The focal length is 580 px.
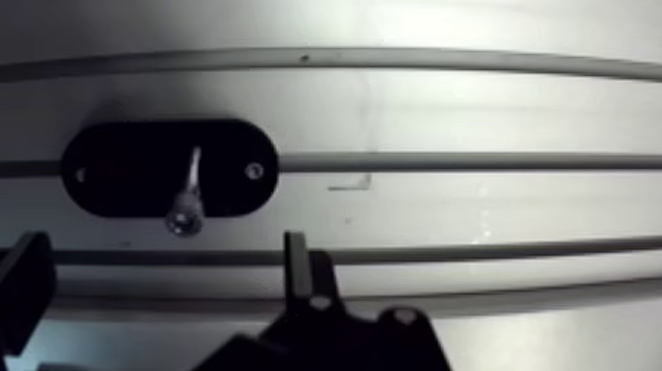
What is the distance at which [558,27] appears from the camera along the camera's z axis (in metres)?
0.257

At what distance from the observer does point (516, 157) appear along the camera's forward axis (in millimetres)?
282

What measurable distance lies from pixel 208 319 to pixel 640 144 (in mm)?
251

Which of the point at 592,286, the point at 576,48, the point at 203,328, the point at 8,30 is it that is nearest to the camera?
the point at 8,30

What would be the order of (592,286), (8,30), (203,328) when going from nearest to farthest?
1. (8,30)
2. (203,328)
3. (592,286)

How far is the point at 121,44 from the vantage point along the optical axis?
0.798 ft

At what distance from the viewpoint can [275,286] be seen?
29.2 centimetres

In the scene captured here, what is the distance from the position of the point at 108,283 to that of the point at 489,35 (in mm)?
230

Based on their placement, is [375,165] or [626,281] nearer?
[375,165]

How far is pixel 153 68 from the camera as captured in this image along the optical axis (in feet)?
0.829

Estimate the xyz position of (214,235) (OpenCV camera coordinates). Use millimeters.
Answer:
(-58, 25, 280)

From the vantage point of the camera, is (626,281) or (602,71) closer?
(602,71)

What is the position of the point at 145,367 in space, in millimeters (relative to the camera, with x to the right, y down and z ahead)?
(-101, 101, 294)

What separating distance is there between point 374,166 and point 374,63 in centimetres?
5.0

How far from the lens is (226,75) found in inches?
9.96

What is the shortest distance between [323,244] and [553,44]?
0.152 metres

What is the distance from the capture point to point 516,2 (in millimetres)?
252

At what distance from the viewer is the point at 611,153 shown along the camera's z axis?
28.6 cm

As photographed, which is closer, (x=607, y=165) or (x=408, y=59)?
(x=408, y=59)

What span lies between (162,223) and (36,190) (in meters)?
0.068

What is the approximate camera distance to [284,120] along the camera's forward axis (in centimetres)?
26.2

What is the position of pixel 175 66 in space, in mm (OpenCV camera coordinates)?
(-71, -55, 254)

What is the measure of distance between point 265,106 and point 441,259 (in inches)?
4.77
